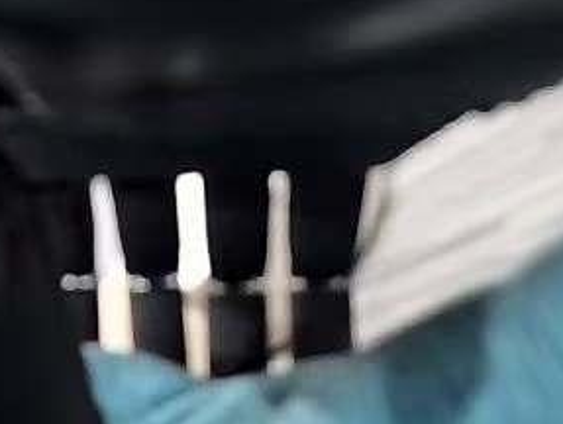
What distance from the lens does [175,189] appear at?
0.115 metres

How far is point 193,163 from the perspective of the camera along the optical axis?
78mm

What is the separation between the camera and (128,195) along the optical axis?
0.110m

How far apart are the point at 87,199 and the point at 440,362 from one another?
70 millimetres

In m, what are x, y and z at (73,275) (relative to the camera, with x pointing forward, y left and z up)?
(0.125, 0.046, -0.014)

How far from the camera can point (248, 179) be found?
0.354ft

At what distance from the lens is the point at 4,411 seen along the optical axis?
6.6 centimetres

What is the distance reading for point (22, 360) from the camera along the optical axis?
6.6 centimetres

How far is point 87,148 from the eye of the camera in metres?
0.071

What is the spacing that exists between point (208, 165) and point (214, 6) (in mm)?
29

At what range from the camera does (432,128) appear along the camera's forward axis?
0.072 meters

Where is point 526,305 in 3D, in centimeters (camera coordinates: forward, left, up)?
(8.0, -3.2, -1.2)

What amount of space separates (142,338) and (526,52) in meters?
0.093

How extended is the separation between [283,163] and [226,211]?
42mm

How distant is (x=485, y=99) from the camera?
6.6 cm

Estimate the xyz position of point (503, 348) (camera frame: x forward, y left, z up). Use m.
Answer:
(0.081, -0.029, -0.018)

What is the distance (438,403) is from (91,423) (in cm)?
4.9
